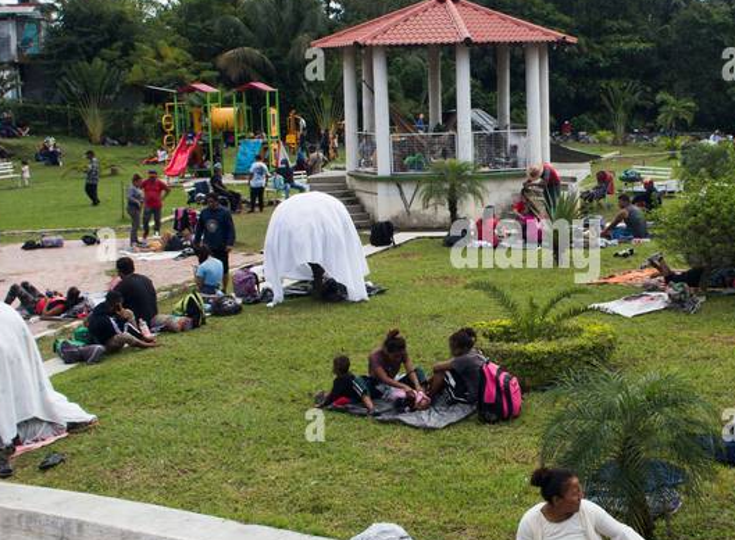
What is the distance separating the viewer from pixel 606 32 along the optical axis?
2030 inches

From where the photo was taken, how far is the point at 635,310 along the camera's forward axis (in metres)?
14.8

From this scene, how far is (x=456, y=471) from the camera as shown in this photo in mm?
9049

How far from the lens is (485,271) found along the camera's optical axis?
19.2 m

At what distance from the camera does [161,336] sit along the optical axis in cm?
1491

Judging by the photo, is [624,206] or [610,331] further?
[624,206]

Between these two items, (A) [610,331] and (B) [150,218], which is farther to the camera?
(B) [150,218]

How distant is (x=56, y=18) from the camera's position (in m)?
51.2

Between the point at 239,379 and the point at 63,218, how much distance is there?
54.6 feet

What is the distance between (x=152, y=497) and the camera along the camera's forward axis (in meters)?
9.01

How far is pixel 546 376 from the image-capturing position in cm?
1151

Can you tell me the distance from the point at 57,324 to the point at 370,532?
10.3 metres

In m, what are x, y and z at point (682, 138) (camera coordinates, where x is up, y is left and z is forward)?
(4.76, -11.31, 44.04)

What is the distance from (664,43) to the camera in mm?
50602

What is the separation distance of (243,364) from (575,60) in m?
39.6

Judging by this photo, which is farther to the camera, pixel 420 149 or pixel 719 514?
pixel 420 149

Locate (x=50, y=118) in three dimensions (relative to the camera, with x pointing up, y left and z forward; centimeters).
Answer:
(553, 1148, 4788)

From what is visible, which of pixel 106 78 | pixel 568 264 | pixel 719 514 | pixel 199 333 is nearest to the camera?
pixel 719 514

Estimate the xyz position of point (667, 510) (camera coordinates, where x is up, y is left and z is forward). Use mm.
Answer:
(-1477, -1838, 7475)

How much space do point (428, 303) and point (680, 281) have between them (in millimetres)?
3259

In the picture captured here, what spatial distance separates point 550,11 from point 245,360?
3892cm

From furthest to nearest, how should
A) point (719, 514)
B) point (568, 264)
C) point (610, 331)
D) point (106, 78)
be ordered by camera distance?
1. point (106, 78)
2. point (568, 264)
3. point (610, 331)
4. point (719, 514)

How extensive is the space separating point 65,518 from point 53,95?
144 ft
